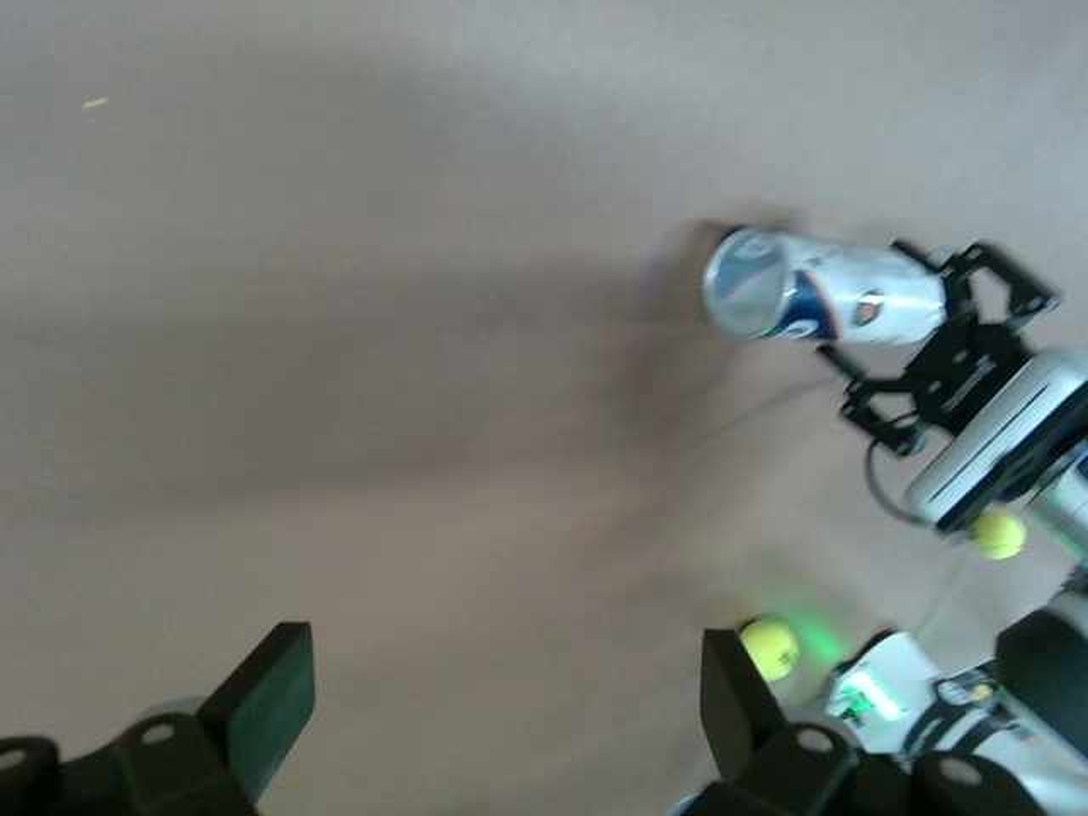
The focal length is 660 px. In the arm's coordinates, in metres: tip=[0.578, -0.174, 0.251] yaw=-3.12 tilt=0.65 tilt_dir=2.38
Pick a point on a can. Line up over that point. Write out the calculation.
Can: at (827, 294)
Spot straight below the gripper: (303, 323)
Gap right in the image ~ 0.338 m
Gap up in the image ~ -0.028 m (measured in the arm's xy plane; from this camera angle, the point appears above the landing spot)
Image right, in the arm's axes = (cos(yaw), sin(yaw)) = (cos(-3.12), sin(-3.12)) = (-1.000, -0.022)
Image up, in the arm's axes = (-sin(yaw), cos(yaw)) = (0.022, -1.000)
Move = gap right * image right + gap up * image up = 0.338 * (-1.000, -0.022) + (-0.028) * (0.022, -1.000) = (-0.339, 0.021) m
New position = tip + move = (0.578, -0.174) + (-0.339, 0.021) = (0.239, -0.153) m
Distance to move = sqrt((-0.339)**2 + 0.021**2) = 0.340 m
Already lined up (within 0.02 m)? 0.340 >= 0.02, so no
